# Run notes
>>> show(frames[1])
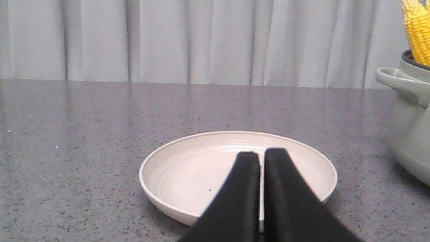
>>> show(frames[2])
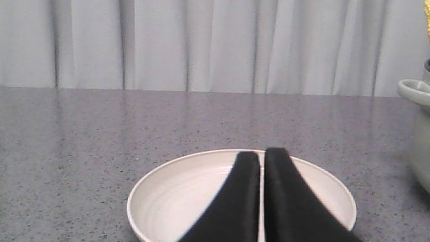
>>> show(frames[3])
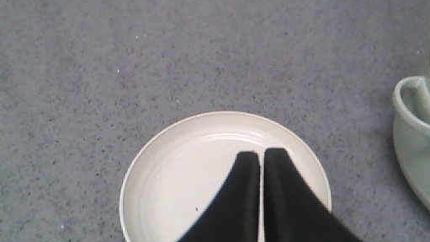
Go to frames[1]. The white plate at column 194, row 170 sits 35.0 cm from the gripper's fingertips.
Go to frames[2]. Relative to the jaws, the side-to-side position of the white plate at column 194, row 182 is 6.3 cm left.
